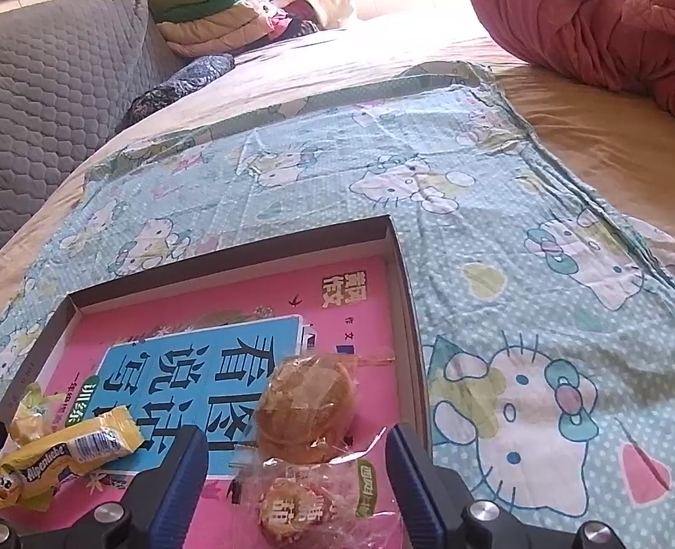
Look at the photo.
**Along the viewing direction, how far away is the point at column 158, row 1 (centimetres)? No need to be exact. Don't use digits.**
one hundred forty-one centimetres

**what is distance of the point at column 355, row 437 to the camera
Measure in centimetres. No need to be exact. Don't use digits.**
eighteen centimetres

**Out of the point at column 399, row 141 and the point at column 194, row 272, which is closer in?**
the point at column 194, row 272

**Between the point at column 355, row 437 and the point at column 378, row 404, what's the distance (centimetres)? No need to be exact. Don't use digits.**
two centimetres

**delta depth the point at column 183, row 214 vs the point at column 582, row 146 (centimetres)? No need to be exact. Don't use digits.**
seven centimetres

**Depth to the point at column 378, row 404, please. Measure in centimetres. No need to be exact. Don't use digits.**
nineteen centimetres

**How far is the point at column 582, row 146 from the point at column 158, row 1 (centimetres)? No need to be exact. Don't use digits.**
one hundred eighty-five centimetres

